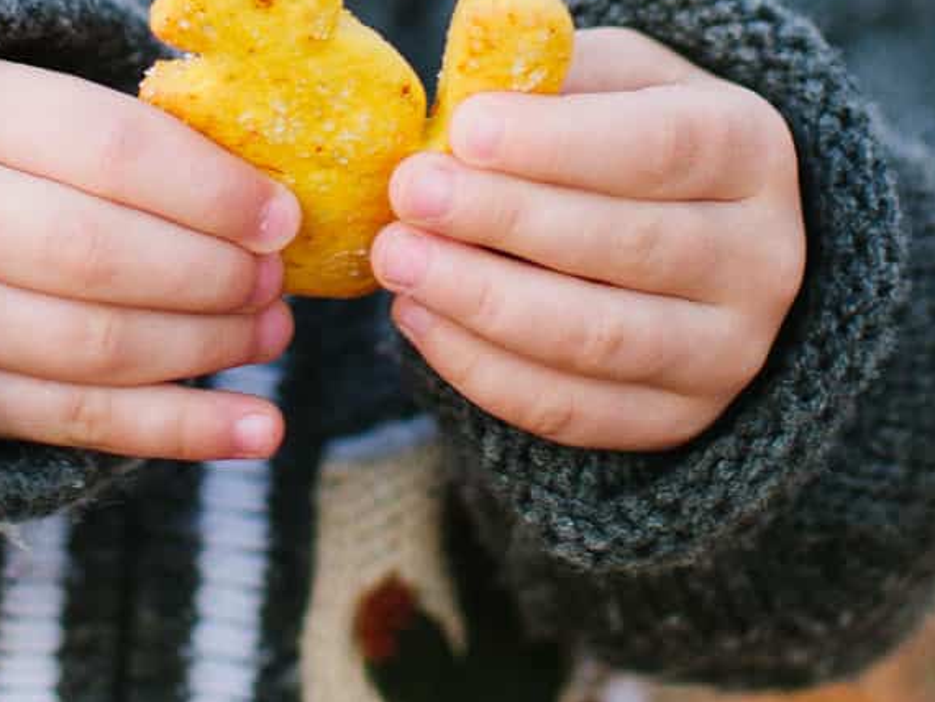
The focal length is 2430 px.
est. distance the yellow cookie at [325, 64] to the ribbed sleeve cuff at [809, 341]: 8 cm
real distance the spot at pixel [676, 337] to the spot at pixel [807, 230]: 3 cm
camera-to-yellow cookie at [325, 64] distance: 31 cm
